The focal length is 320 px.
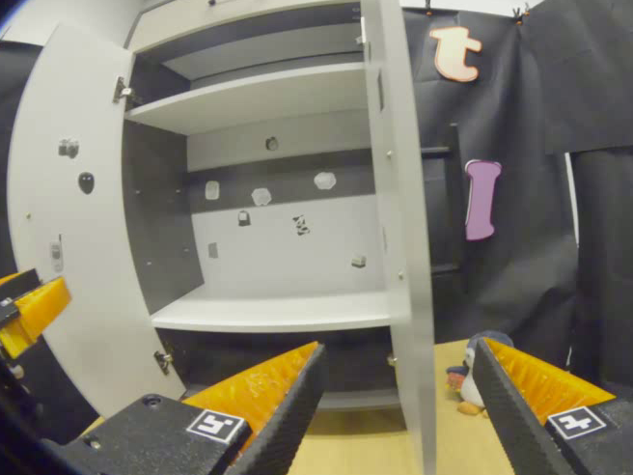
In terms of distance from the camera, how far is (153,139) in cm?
60.6

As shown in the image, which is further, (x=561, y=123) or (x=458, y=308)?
(x=458, y=308)

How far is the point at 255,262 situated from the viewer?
31.26 inches

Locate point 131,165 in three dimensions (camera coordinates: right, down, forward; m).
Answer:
(-0.385, -0.153, 0.530)

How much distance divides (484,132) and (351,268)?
0.70m

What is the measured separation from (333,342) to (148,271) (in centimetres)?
47.7

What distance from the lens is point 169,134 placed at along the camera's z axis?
2.197 ft

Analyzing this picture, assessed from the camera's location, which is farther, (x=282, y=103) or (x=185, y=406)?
(x=282, y=103)

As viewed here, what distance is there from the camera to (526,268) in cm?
94.0

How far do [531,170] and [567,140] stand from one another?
7.65 inches

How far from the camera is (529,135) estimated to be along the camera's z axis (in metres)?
0.86

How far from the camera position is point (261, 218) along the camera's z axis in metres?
0.77

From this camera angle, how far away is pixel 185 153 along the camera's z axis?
762 mm

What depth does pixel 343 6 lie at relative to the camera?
1.374 feet

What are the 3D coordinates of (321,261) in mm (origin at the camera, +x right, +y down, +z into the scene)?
(12, 67, 772)

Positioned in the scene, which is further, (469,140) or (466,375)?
(469,140)

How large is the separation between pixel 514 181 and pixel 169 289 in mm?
1114

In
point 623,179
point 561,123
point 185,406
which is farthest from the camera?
point 561,123

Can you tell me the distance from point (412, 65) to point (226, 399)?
1.15m

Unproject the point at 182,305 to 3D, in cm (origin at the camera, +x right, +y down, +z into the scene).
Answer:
(-30.7, 16.9, 63.5)

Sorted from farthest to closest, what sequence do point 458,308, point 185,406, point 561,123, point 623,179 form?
point 458,308 > point 561,123 > point 623,179 > point 185,406

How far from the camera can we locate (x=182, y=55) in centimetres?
53.9

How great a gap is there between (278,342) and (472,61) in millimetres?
1223
